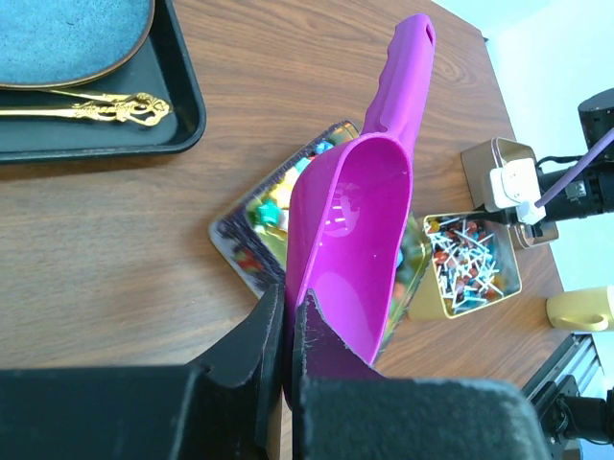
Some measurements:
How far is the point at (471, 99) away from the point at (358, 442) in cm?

about 81cm

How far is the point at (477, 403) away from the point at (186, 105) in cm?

about 31cm

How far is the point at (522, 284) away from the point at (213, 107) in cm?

about 61cm

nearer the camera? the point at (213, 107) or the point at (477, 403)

the point at (477, 403)

